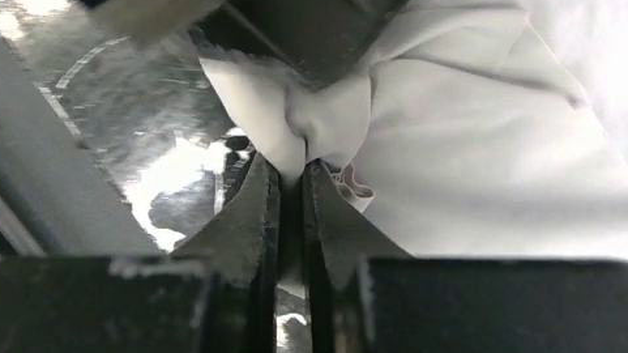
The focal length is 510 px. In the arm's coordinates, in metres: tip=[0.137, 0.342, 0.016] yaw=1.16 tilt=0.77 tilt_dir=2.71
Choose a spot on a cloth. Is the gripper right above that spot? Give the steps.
Cloth: pixel (483, 154)
Where the gripper would land: (292, 167)
Error right in the image ~ 0.057 m
Error up in the image ~ 0.003 m
Image right, in the arm's axes = (cos(yaw), sin(yaw)) = (cos(1.16), sin(1.16)) = (0.399, 0.917)
Image up, in the arm's axes = (-sin(yaw), cos(yaw)) = (-0.917, 0.399)
Move = error right * image right + error up * image up = 0.057 * (0.399, 0.917) + 0.003 * (-0.917, 0.399) = (0.020, 0.053) m
Goal = tip + move = (0.137, 0.342) + (0.020, 0.053) = (0.157, 0.395) m
Distance to move = sqrt(0.020**2 + 0.053**2) = 0.057 m
Lined up (within 0.02 m)? 0.057 >= 0.02, so no
